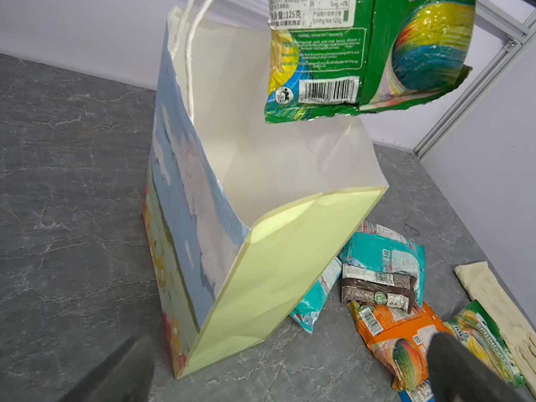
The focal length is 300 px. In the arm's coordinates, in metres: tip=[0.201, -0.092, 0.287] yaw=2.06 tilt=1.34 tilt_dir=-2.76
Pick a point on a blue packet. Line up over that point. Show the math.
Blue packet: pixel (304, 315)
Going straight down, the gripper lands: below the image
Gap right in the image ≈ 0.146 m
Gap up in the image ≈ 0.151 m
Image right, in the arm's axes = (cos(yaw), sin(yaw)) = (cos(2.06), sin(2.06)) = (-0.470, 0.883)
Image up, in the arm's axes = (-sin(yaw), cos(yaw)) = (-0.883, -0.470)
Move = gap right × image right + gap up × image up = 0.146 × (-0.470, 0.883) + 0.151 × (-0.883, -0.470) = (-0.202, 0.058) m
Target = tip + move = (0.201, -0.092) + (-0.202, 0.058) = (-0.001, -0.034) m
Distance to move = √((-0.202)² + 0.058²) = 0.210 m
Already lined up (within 0.02 m)? 0.210 ≥ 0.02, so no
